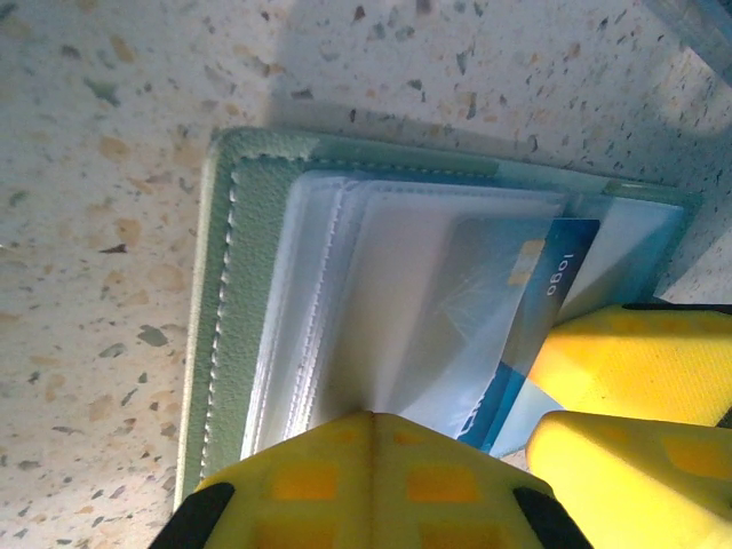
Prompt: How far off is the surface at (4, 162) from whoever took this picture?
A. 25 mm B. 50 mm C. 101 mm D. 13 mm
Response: B

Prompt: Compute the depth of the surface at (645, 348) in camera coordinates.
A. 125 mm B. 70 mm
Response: A

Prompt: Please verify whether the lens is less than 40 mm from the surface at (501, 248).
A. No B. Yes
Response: A

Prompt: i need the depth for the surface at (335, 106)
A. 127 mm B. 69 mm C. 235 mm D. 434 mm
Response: B

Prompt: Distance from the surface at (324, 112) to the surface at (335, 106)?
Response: 2 mm

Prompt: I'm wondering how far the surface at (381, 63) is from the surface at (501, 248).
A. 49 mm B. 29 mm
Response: A

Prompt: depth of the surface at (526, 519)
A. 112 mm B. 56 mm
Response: B

